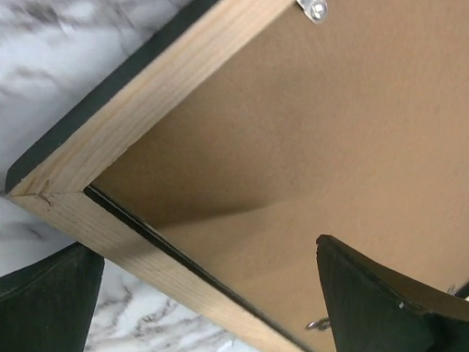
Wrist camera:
Which way must you shift to be aligned with the small metal clip seen at (310,1): left or right?
right
In the approach direction, what's the distance between the fingertips and the small metal clip seen at (310,1)? In cm, please.
5.3
